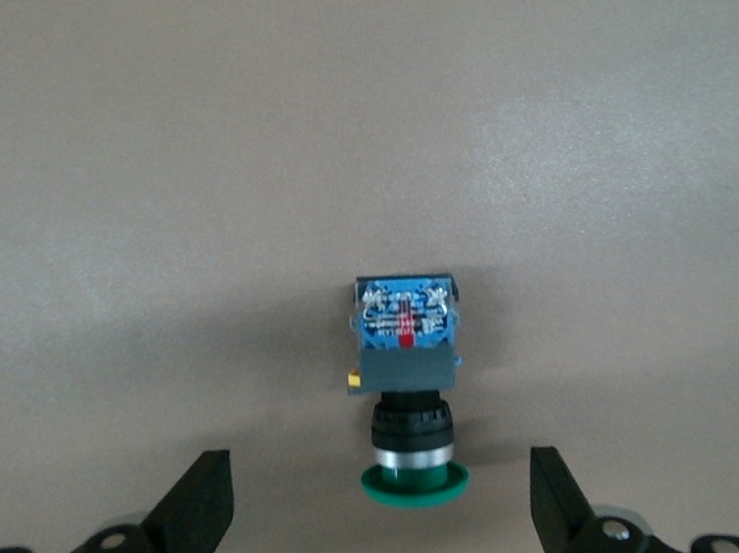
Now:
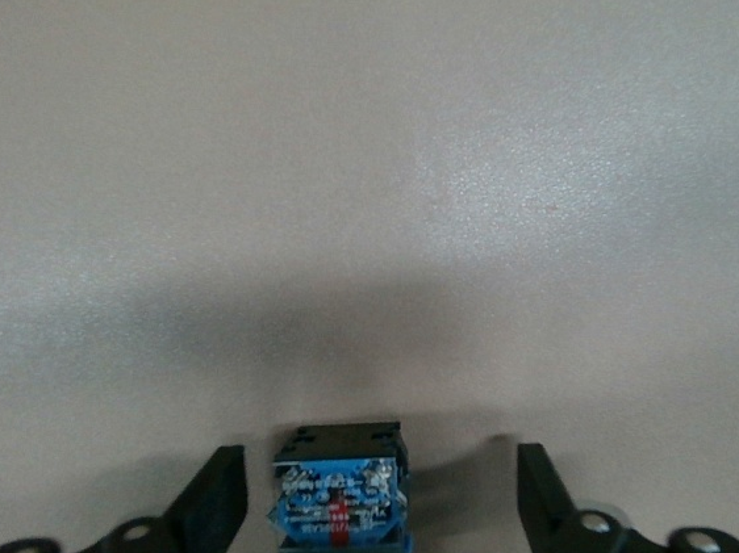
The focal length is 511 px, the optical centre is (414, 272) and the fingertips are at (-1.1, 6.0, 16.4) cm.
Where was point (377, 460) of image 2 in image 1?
[437, 281]
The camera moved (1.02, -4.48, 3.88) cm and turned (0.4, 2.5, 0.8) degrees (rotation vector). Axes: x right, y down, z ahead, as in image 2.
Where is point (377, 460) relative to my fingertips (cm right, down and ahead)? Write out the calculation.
In image 1: (437, 281)
Lens distortion: small
Without the rotation = (437, 281) rotated by (-0.4, -2.5, -0.8) degrees = (415, 284)
Parallax in y = 284 - 460 = -176 px
Pixels from centre = 284 - 272 = 12 px
Depth = (focal length * move down - pixels from centre * move ahead) / parallax = (511 * (-4.48) - 12 * 3.88) / (-176) = (-2289.28 - 46.56) / (-176) = -2335.84 / (-176) = 13.3 cm
Right of the camera = (x - centre x) * depth / focal length = (377 - 414) * 13.3 / 511 = -1.0 cm
Down from the camera = (y - centre y) * depth / focal length = (460 - 272) * 13.3 / 511 = 4.9 cm
From the fingertips = (right, down, depth) - fingertips = (-1.0, 4.9, 13.3) - (-1.1, 6.0, 16.4) = (0.1, -1.1, -3.1) cm
If I closed now, would that point be between the fingertips? maybe
